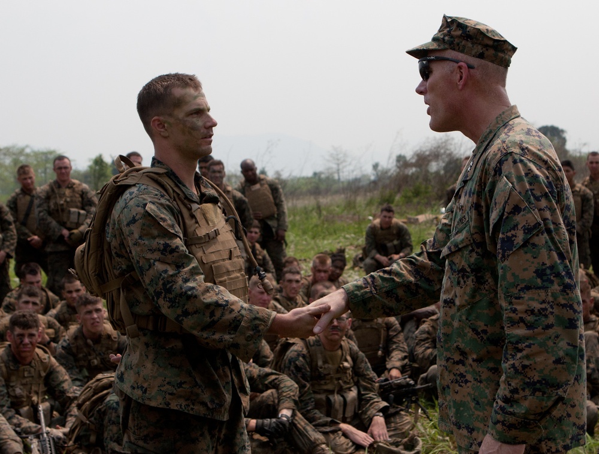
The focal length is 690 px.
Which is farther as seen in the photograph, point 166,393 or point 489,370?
point 166,393

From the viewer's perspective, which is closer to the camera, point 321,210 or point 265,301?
point 265,301

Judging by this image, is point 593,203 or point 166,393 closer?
point 166,393

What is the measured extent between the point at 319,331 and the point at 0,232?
8019mm

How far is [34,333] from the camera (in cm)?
619

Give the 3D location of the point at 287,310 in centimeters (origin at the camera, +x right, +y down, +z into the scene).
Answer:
(-14, 101, 834)

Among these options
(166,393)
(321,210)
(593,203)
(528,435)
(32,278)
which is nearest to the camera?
(528,435)

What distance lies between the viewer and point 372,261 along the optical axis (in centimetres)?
1164

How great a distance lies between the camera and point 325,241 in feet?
54.3

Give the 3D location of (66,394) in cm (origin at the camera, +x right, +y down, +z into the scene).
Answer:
(-215, 155, 634)

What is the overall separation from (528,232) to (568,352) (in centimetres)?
38

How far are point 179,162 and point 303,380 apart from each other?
3.52 meters

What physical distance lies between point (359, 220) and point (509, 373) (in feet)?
55.5

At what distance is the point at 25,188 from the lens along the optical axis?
10531 mm

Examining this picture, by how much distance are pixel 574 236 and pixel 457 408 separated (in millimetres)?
726

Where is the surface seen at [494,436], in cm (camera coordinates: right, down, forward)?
(61, 65, 213)

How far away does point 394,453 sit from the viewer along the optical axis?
18.4 ft

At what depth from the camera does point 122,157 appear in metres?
3.26

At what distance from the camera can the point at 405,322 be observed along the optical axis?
28.4 ft

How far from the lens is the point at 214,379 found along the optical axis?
2.97 meters

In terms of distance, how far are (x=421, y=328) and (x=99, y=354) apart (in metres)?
3.42

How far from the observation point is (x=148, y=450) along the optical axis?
296 centimetres

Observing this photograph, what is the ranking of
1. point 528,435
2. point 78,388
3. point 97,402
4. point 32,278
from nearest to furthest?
point 528,435, point 97,402, point 78,388, point 32,278
